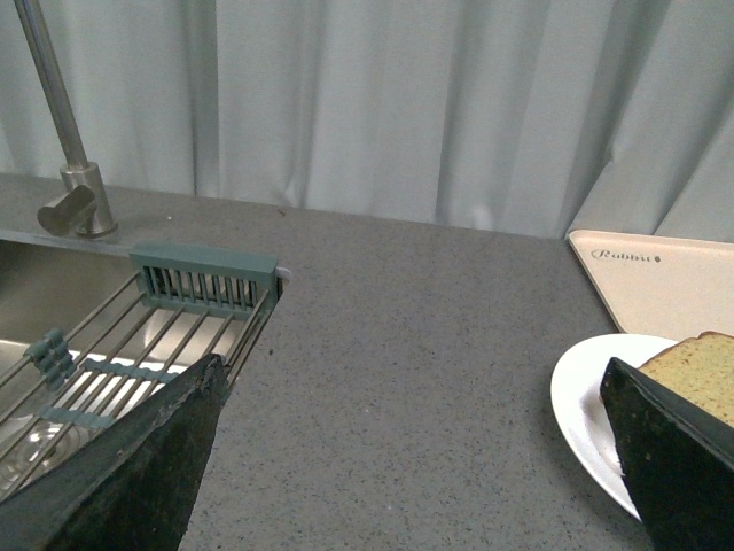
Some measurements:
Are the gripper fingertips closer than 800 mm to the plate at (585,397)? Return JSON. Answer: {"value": true}
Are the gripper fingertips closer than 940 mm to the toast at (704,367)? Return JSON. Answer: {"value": true}
